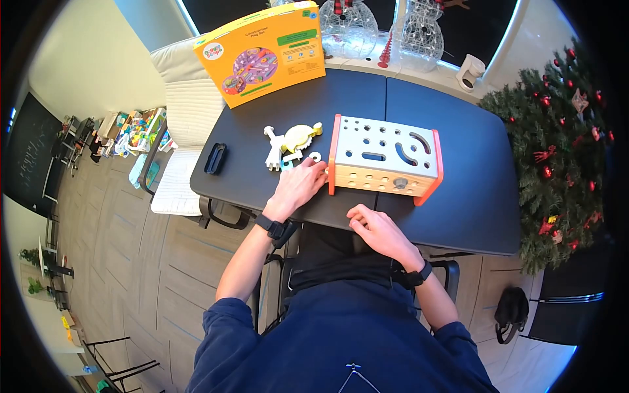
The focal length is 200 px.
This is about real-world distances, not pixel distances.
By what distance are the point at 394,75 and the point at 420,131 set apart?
104.6 cm

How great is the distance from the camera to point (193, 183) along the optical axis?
599 mm

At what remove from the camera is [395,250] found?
0.353 metres

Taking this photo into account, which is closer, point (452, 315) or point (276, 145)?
point (452, 315)

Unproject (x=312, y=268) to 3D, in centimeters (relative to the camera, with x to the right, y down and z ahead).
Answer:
(0.2, 22.8, 57.4)

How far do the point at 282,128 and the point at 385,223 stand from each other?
42.7cm

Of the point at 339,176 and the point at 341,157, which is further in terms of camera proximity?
the point at 339,176

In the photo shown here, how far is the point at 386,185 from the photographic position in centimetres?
43.4

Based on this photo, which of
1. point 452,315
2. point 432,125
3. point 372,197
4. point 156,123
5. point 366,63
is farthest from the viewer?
point 156,123

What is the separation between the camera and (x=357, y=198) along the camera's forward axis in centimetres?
52.2

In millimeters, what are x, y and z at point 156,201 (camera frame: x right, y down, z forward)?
(-918, 54, 932)

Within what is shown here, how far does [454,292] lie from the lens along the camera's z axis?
39.0 centimetres

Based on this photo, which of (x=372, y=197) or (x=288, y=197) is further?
(x=372, y=197)

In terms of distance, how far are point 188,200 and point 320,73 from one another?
2.927 ft

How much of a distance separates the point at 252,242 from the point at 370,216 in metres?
0.239

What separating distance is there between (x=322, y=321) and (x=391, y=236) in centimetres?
23.7

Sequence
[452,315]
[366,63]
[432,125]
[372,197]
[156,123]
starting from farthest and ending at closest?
[156,123], [366,63], [432,125], [372,197], [452,315]

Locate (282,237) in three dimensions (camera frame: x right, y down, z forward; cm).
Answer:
(-6.4, 10.1, 43.4)

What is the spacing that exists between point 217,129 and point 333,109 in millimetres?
420

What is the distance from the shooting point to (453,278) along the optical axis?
1.323 ft

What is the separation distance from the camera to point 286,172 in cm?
46.3

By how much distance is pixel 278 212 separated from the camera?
0.404 m

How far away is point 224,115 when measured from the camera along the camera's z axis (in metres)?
0.687
